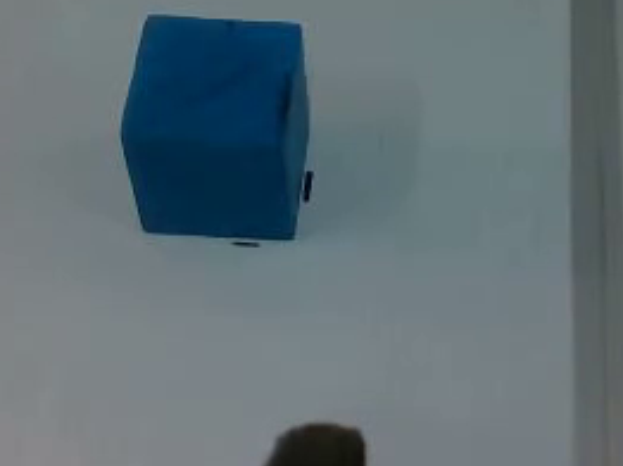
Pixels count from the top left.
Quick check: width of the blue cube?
2.3in
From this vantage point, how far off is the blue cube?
16.8in
